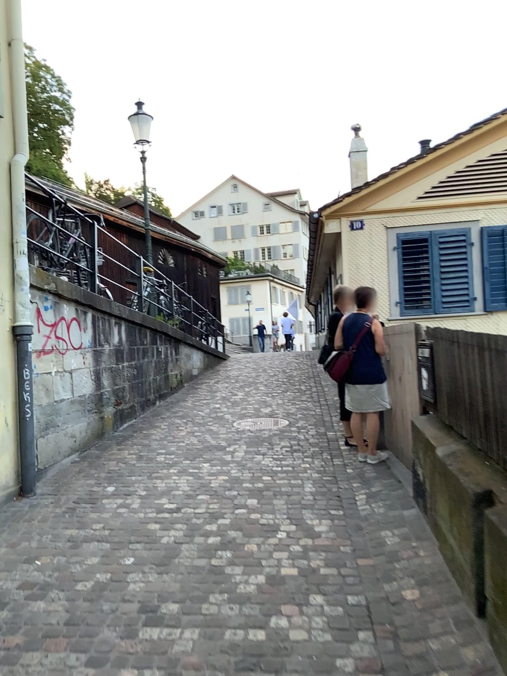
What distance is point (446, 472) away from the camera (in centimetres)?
283

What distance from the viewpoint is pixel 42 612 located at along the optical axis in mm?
2689

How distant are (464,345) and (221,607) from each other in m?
1.78

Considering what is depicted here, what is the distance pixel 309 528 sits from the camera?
143 inches

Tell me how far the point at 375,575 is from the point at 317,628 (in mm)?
547

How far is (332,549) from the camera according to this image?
3.30 metres

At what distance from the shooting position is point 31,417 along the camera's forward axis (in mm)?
4664

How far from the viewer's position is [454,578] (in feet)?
9.09

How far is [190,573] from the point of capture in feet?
10.0

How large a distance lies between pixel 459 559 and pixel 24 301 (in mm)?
3665

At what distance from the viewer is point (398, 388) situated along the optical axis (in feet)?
14.8

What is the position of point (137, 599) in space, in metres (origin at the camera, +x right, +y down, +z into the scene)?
(-0.58, 1.34, 2.80)

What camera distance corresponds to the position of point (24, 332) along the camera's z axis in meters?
4.54

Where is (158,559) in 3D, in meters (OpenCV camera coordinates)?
(-0.54, 1.32, 3.23)

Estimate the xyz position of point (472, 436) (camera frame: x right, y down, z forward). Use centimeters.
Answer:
(113, 54, 288)
